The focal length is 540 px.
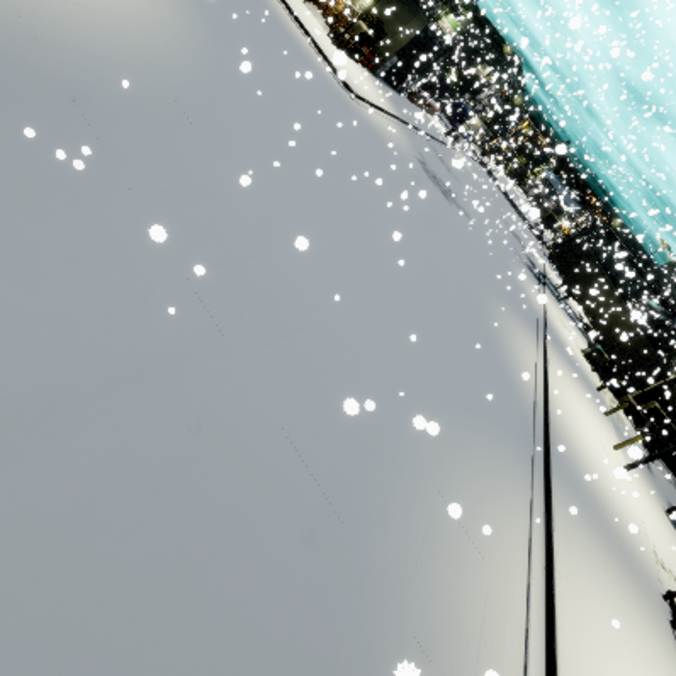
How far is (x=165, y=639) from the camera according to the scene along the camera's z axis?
175 inches

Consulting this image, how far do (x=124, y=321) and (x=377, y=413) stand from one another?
5095mm

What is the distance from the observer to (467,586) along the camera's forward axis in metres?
8.99

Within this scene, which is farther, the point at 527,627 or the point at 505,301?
the point at 505,301

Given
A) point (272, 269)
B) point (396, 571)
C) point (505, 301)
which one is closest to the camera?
point (396, 571)

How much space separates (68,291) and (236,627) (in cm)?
356

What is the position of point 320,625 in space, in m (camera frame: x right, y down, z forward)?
(-0.23, 2.89, 5.94)

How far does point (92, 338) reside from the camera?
5271 millimetres

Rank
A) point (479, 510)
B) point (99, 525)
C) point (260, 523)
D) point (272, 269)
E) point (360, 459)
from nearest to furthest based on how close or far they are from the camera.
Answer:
point (99, 525)
point (260, 523)
point (360, 459)
point (272, 269)
point (479, 510)

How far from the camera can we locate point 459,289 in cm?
2057

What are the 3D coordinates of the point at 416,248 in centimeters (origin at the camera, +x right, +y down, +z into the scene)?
(262, -315, 1888)

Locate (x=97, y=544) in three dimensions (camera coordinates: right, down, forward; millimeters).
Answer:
(-1923, 1617, 4323)

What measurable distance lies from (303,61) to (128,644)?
2247cm

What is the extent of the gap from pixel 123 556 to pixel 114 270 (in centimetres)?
311

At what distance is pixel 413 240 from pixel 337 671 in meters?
15.2

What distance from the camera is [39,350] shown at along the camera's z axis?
15.4ft

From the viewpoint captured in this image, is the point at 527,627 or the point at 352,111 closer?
the point at 527,627

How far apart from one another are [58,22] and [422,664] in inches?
412

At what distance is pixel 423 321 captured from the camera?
1477 cm

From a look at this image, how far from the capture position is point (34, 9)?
7467mm

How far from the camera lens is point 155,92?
9293 millimetres

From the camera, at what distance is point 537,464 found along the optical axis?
50.9ft

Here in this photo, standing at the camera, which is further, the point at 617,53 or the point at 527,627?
the point at 527,627
